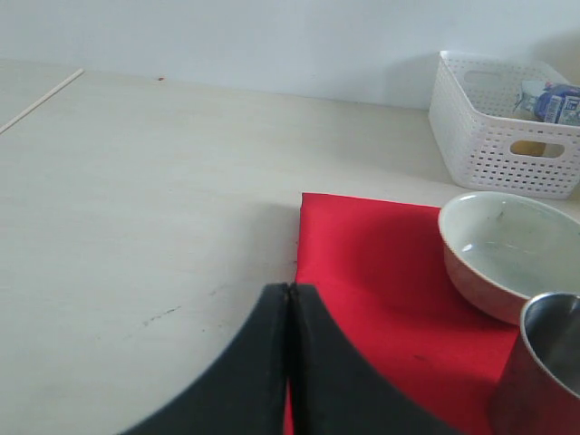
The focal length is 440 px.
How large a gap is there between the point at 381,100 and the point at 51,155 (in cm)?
44.0

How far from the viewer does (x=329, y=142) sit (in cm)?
55.6

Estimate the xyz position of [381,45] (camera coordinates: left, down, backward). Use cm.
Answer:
(-12.8, -20.7, -61.2)

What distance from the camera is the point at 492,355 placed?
30.0 cm

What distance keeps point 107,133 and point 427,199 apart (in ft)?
1.22

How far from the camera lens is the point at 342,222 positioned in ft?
1.33

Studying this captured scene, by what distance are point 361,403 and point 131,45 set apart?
68.1 centimetres

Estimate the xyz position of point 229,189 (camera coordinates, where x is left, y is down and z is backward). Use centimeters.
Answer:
(6.0, -0.8, -45.5)

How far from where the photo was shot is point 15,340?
29.4cm

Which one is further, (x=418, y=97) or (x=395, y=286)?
(x=418, y=97)

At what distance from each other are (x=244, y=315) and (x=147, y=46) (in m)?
0.48

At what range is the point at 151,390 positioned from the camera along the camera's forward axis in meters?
0.27

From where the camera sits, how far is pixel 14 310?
1.028ft

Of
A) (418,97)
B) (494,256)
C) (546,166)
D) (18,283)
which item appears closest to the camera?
(18,283)

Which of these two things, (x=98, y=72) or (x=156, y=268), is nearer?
(x=156, y=268)

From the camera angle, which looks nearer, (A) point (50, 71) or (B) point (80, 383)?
(B) point (80, 383)

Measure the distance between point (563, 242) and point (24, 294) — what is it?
1.350 ft

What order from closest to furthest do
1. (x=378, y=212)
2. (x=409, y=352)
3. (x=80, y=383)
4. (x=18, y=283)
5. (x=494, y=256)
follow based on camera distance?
1. (x=80, y=383)
2. (x=409, y=352)
3. (x=18, y=283)
4. (x=494, y=256)
5. (x=378, y=212)

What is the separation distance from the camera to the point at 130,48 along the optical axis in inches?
25.83

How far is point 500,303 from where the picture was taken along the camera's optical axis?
307 millimetres

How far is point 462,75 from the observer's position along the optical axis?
2.034ft

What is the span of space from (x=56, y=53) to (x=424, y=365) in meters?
0.66

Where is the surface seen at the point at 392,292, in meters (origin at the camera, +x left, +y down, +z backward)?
(-0.080, 0.073, -0.343)
